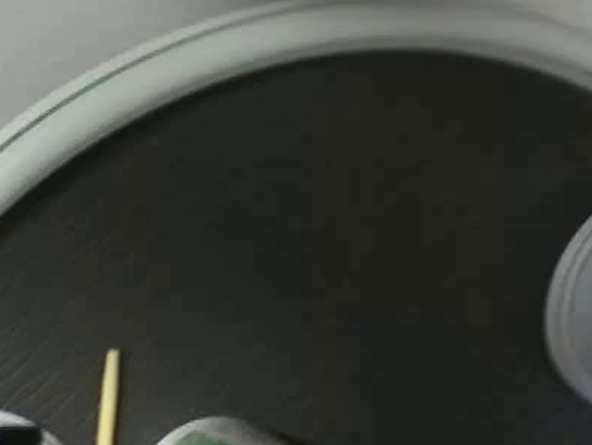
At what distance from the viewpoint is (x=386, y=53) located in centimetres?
39.1

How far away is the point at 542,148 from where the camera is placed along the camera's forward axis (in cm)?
42.5

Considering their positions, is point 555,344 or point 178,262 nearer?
point 178,262

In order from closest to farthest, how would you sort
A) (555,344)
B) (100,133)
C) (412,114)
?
1. (100,133)
2. (412,114)
3. (555,344)

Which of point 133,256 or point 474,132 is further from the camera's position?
point 474,132

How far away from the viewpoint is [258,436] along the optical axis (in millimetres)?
371

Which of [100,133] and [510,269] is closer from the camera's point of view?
[100,133]

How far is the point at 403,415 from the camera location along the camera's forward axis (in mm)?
422

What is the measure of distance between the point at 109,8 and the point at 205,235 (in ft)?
0.266

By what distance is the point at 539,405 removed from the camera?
0.445 m

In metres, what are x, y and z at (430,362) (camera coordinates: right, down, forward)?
(0.050, 0.053, 0.422)

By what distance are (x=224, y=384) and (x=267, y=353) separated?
19 millimetres

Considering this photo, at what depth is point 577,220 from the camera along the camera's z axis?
1.436 ft

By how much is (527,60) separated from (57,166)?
0.175 meters

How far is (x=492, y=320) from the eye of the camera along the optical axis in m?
0.430

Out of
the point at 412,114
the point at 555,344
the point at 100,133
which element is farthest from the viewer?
the point at 555,344

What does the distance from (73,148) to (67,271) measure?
0.136ft

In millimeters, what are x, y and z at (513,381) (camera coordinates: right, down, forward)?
(83, 63, 439)

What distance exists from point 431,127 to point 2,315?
165 millimetres

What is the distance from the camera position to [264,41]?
1.203ft

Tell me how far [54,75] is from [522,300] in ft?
0.647

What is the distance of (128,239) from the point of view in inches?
14.39

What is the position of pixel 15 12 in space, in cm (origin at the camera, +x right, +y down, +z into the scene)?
(-8.9, -6.7, 34.9)
